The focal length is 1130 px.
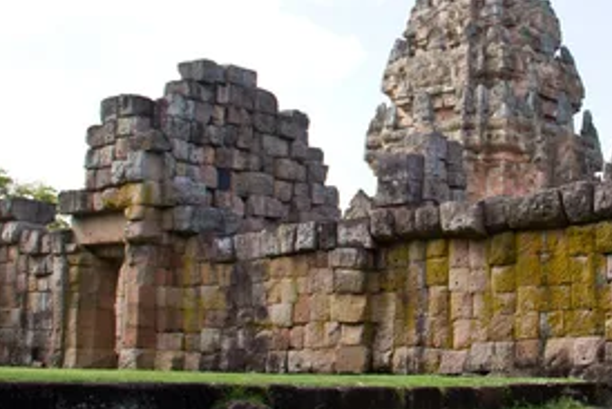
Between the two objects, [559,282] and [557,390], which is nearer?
[557,390]

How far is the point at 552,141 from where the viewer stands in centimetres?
2953

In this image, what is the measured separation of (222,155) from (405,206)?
4.02 m

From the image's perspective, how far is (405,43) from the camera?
33.3 metres

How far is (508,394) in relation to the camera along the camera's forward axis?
7864 mm

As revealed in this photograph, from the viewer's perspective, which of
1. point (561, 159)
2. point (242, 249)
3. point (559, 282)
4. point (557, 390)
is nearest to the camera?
point (557, 390)

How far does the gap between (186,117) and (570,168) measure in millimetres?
15497

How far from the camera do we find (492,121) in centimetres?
2937

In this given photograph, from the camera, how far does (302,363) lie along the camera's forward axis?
41.1 ft

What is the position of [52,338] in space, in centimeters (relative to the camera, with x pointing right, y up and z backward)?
(-335, -177, -1586)

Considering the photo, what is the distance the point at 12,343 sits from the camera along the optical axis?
54.9ft

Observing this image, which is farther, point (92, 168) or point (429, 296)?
point (92, 168)

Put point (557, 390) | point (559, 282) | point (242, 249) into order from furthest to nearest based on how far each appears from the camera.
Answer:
1. point (242, 249)
2. point (559, 282)
3. point (557, 390)

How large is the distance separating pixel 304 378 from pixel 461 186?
9200 mm

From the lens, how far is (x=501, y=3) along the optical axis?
102 feet

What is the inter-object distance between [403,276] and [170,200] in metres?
4.04

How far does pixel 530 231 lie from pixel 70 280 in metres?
7.50

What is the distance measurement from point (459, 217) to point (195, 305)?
4509 millimetres

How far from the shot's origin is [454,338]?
11.1 m

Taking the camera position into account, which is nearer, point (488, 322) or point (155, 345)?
point (488, 322)

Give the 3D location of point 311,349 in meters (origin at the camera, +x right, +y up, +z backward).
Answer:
(0.07, -1.56, -12.46)

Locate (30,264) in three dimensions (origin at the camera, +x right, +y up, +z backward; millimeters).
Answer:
(-3857, -830, -16710)

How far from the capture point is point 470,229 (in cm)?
1075
